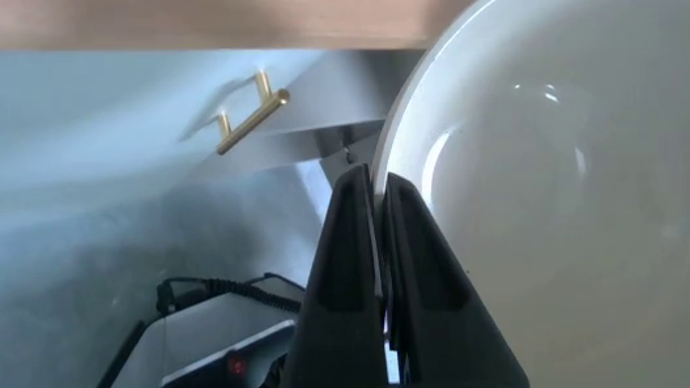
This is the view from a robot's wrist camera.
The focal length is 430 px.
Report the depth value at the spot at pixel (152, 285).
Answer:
The spot at pixel (152, 285) sits about 0.875 m away.
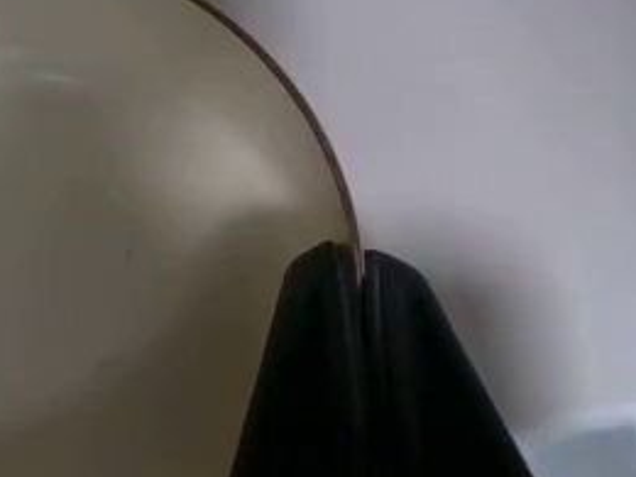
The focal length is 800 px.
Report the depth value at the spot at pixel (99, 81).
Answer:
The spot at pixel (99, 81) sits about 0.161 m away.
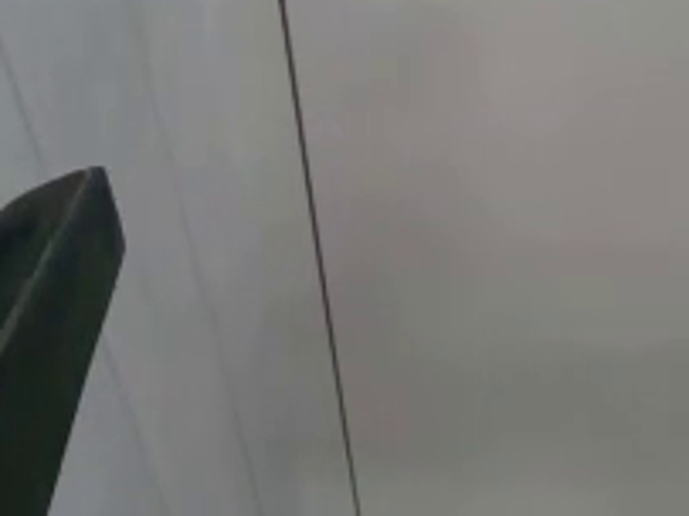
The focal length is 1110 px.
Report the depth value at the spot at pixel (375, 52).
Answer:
The spot at pixel (375, 52) sits about 0.498 m away.
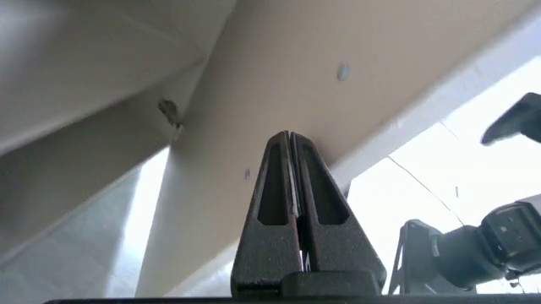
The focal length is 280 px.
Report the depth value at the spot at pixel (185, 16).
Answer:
The spot at pixel (185, 16) sits about 0.474 m away.
